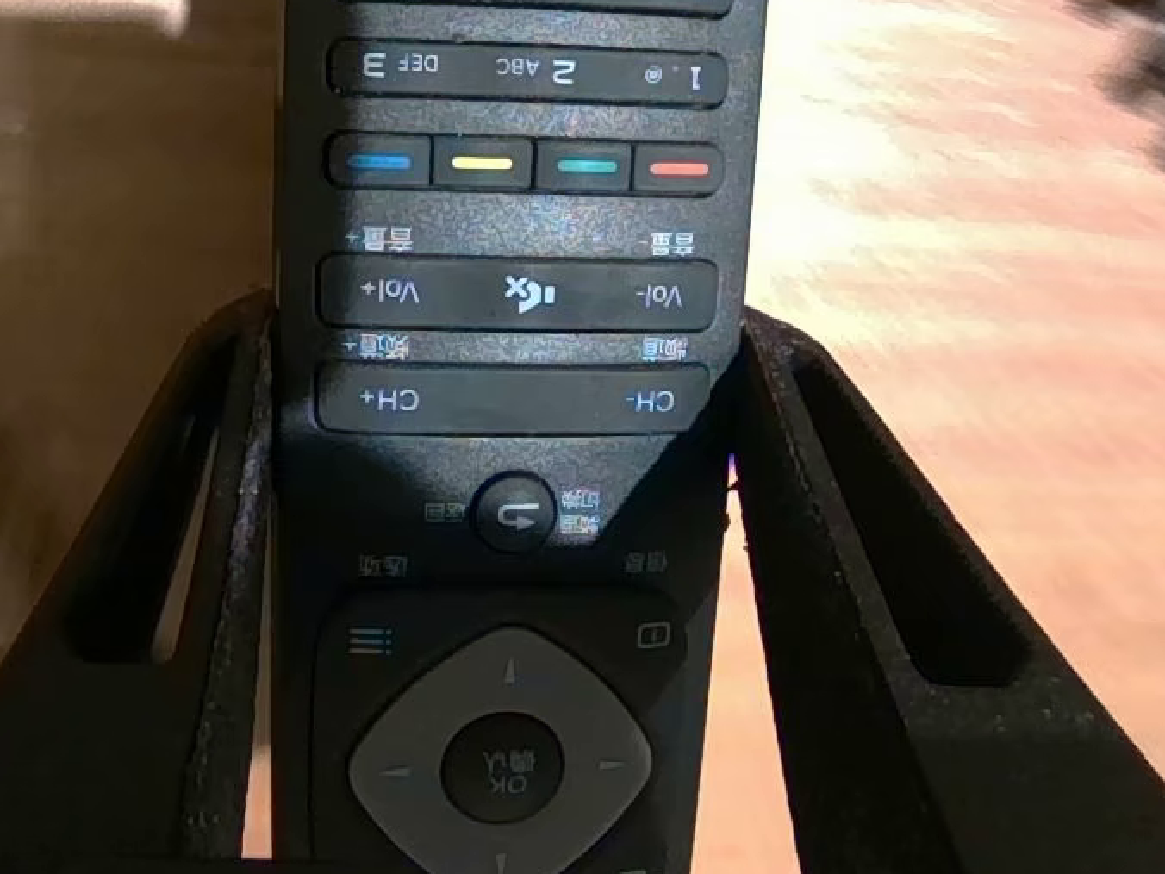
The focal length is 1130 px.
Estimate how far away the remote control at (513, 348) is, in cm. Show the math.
Real size ~ 4.2 cm
Edge pixels: (279, 341), (733, 355)
Size in the image = sqrt((733 - 279)**2 + (355 - 341)**2) = 454 px
Depth = focal length * real size / size in the image = 1130 * 4.2 / 454 = 10.5 cm
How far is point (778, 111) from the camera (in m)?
0.190
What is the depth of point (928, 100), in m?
0.194
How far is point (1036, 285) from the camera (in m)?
0.204
